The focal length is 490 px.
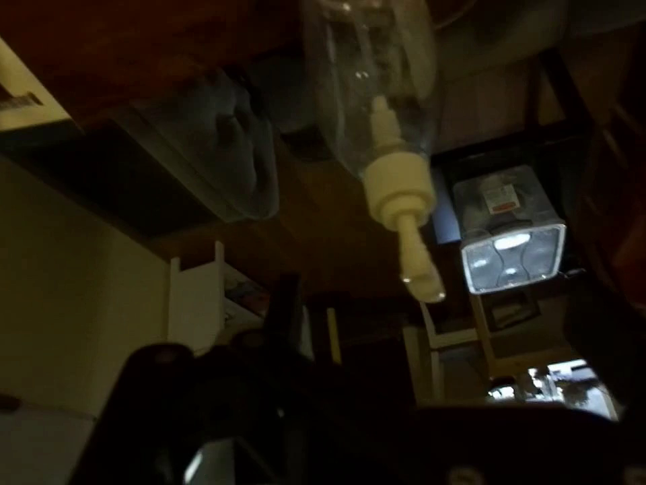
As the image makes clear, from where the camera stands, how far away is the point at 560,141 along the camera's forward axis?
1486 millimetres

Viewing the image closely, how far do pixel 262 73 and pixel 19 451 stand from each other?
146.5 centimetres

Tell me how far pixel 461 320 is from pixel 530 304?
52.4 cm

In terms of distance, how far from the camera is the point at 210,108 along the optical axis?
104.1 cm

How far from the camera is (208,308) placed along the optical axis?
2.50 meters

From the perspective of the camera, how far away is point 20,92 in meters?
0.42

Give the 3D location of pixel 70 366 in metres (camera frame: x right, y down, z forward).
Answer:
(-0.975, 0.482, 1.942)

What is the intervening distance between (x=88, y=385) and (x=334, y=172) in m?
1.33

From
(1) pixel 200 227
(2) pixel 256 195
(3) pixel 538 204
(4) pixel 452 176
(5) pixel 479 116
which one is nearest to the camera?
(2) pixel 256 195

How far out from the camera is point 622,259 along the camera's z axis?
92.70 inches

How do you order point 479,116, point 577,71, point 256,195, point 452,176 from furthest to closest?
point 479,116, point 577,71, point 452,176, point 256,195

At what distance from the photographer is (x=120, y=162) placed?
2.00 metres

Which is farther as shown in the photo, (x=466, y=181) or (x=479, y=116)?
(x=479, y=116)

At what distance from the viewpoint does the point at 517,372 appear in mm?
2987

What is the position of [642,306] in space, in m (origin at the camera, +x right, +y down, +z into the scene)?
(1.593, 0.320, 2.412)

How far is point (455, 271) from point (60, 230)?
2.28m

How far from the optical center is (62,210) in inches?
83.67

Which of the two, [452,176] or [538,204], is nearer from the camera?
[538,204]

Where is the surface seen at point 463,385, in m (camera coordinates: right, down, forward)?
(0.987, 1.002, 3.425)

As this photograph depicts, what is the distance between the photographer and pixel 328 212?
247.1cm

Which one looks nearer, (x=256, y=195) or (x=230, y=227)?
(x=256, y=195)

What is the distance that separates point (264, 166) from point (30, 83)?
838 mm

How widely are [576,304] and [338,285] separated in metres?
3.14
